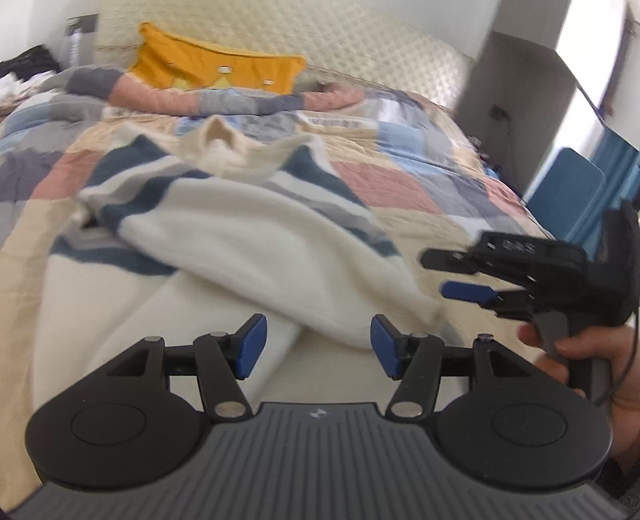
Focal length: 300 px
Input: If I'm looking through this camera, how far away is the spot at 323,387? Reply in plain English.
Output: The spot at 323,387 sits about 224 millimeters away.
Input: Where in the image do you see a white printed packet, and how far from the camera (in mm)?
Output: I don't see the white printed packet anywhere in the frame.
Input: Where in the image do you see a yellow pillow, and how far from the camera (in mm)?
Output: 216,72, 856 millimeters
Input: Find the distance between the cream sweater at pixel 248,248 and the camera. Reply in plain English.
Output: About 300 millimeters.
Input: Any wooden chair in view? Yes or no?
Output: No
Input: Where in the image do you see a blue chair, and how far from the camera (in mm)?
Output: 572,192, 1170 millimeters
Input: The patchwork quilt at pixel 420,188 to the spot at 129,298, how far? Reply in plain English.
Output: ~664 millimeters
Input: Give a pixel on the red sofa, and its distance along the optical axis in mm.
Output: I can't tell, because I don't see any red sofa.
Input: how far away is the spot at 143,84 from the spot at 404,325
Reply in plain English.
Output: They're about 800 millimeters apart.
